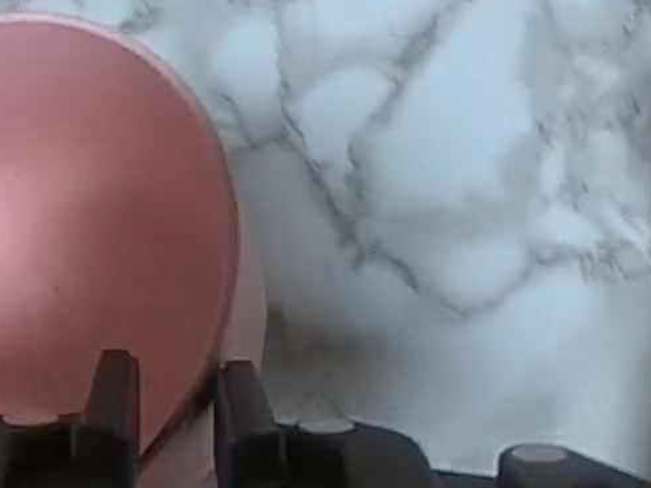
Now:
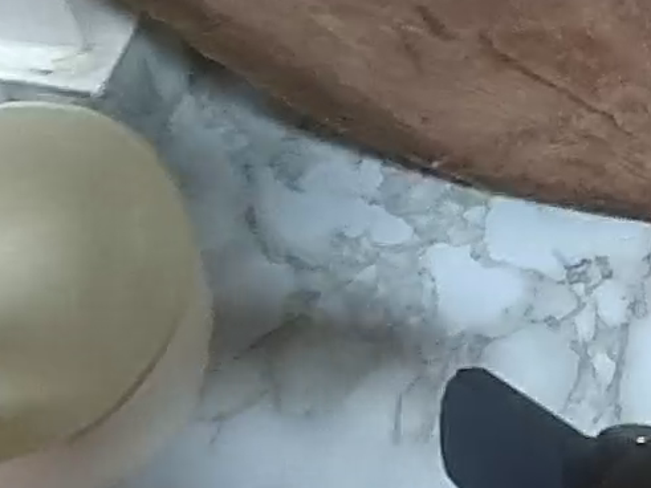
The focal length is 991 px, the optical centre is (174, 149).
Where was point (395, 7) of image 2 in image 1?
out of view
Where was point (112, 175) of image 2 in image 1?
out of view
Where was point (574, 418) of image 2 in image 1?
out of view
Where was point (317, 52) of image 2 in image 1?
out of view
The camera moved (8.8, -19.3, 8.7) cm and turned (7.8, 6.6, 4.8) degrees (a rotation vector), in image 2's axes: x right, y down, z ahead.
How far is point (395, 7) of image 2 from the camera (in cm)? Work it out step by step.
Match in image 1: out of view, so can't triangulate
Estimated depth: about 21.9 cm
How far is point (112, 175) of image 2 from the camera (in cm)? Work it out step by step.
Match in image 1: out of view, so can't triangulate
Estimated depth: about 26.9 cm
